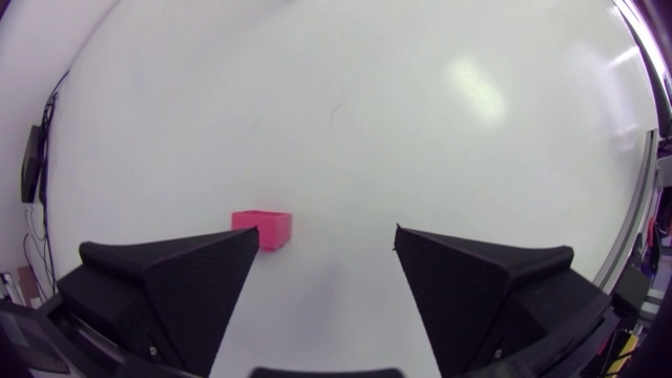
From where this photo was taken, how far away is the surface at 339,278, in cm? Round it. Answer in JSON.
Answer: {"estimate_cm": 16}
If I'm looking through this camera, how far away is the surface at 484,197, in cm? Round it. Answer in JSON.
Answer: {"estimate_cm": 15}
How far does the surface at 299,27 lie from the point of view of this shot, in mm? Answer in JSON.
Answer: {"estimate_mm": 184}
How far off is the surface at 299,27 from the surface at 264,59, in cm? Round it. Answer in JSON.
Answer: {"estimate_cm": 4}
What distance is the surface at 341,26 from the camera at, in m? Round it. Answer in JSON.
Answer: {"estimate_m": 0.18}
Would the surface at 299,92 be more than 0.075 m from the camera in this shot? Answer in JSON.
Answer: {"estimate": true}
